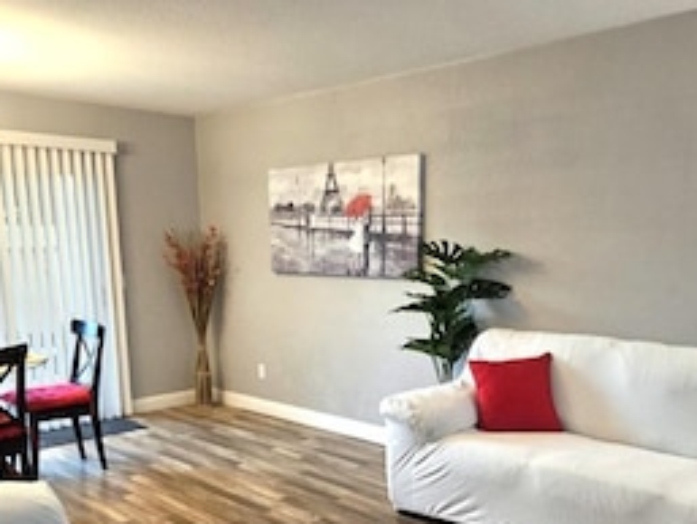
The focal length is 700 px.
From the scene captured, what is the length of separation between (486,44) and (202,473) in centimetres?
298

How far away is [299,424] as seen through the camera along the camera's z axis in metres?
5.37

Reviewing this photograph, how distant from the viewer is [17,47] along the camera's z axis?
4217 millimetres

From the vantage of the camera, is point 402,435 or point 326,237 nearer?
point 402,435

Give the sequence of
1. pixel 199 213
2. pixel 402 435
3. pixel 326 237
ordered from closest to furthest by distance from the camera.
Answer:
1. pixel 402 435
2. pixel 326 237
3. pixel 199 213

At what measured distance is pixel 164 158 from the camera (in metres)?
6.15

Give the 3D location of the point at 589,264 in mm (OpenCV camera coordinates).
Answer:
(1317, 44, 3724)

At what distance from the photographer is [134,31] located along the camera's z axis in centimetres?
385

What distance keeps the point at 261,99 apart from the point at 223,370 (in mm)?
2294

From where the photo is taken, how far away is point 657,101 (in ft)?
11.5

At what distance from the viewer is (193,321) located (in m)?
6.21

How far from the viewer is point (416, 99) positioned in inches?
181

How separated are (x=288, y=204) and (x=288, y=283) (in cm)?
59

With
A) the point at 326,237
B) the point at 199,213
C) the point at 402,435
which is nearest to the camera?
the point at 402,435

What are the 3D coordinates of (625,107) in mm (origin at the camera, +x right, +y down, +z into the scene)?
(1412, -739, 3614)

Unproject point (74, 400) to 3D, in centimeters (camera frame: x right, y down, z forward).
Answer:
(-166, 89, 432)

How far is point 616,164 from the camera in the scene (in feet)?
11.9

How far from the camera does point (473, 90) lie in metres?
4.28

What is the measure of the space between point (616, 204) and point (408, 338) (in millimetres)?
1615

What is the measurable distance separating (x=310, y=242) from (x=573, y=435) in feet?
8.35

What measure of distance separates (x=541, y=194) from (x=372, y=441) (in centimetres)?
211

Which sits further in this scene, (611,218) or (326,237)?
(326,237)
